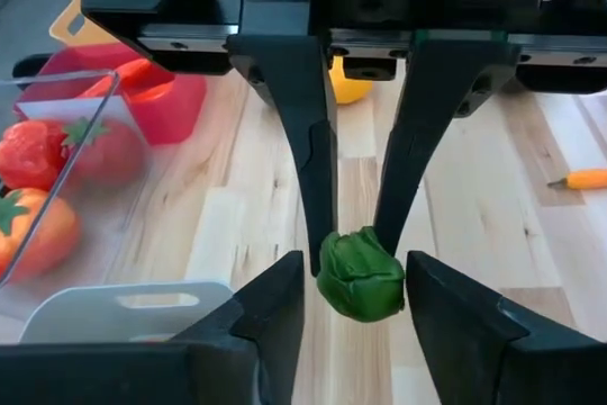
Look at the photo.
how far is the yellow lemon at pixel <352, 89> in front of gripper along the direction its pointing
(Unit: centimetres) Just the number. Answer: 32.7
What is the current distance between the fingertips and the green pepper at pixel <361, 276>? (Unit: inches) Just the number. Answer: 0.2
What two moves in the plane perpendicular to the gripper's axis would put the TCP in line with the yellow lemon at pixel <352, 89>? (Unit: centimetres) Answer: right 2.3, up 3.9
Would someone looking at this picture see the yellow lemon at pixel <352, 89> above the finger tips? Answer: yes
